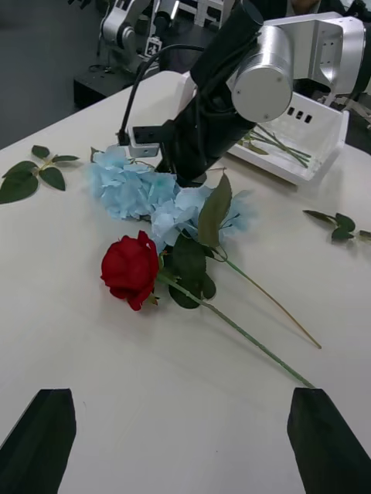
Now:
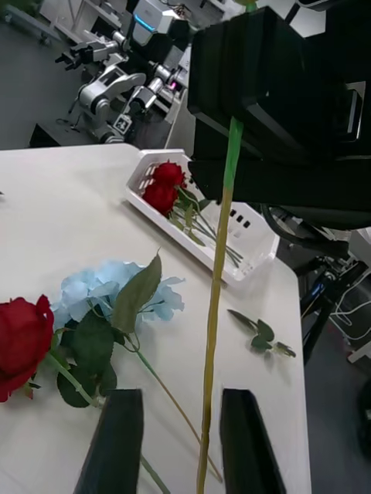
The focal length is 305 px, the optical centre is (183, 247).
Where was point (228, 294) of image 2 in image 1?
[301, 195]
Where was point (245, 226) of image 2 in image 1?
[307, 121]
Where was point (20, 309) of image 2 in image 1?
[128, 244]
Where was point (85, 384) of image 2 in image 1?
[192, 290]
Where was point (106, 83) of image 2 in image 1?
[124, 7]
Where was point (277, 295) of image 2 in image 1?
[354, 185]
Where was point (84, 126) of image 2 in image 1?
[117, 65]
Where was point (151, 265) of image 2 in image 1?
[221, 184]
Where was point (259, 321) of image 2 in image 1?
[337, 214]
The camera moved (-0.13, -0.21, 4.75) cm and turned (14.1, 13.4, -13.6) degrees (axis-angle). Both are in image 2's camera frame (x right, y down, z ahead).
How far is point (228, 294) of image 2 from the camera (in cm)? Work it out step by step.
Same point in image 1: (301, 195)
Lens distortion: small
Corrected for the turn = (301, 195) rotated by (-14.1, -13.4, 13.6) degrees = (224, 290)
Disparity in x = 224 - 228 = -4 px, too small to triangulate
Depth ≈ 65.7 cm
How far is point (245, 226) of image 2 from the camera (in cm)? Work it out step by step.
Same point in image 1: (307, 121)
Lens distortion: small
Corrected for the turn = (307, 121) rotated by (-14.1, -13.4, 13.6) degrees = (240, 228)
Disparity in x = 240 - 245 = -5 px, too small to triangulate
Depth ≈ 86.4 cm
